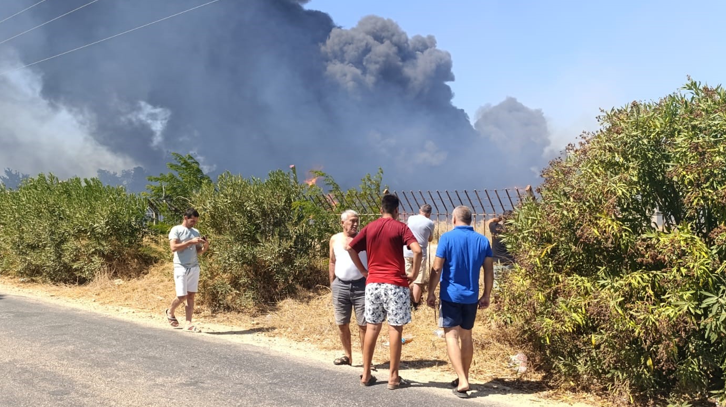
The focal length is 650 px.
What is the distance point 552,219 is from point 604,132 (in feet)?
3.17

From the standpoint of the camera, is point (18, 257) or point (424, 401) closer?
point (424, 401)

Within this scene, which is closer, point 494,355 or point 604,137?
point 604,137

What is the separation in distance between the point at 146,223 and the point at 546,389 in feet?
41.8

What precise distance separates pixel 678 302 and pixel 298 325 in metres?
6.11

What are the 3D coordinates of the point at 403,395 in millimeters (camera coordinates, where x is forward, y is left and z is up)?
(6173, -384, -1825)

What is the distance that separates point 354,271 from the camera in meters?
7.21

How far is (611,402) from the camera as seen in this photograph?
5.97 m

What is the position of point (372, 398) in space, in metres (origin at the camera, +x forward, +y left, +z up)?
(6.01, -0.09, -1.81)

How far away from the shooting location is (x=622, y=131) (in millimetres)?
6134

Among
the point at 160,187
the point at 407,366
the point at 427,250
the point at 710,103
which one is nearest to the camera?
the point at 710,103

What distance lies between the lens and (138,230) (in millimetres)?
16615

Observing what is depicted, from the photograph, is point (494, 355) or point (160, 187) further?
point (160, 187)

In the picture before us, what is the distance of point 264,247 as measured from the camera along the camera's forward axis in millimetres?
12095

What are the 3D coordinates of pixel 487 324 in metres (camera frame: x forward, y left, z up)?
(8.28, -1.58, -1.54)

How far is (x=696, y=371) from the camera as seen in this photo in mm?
5491

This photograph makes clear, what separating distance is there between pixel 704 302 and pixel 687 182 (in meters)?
1.05

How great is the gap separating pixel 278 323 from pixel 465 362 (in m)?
4.86

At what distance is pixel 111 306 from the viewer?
13.2 metres

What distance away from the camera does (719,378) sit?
5700 mm

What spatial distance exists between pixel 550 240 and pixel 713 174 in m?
1.54

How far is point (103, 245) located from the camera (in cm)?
1599

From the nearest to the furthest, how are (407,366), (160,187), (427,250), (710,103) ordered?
(710,103) → (407,366) → (427,250) → (160,187)
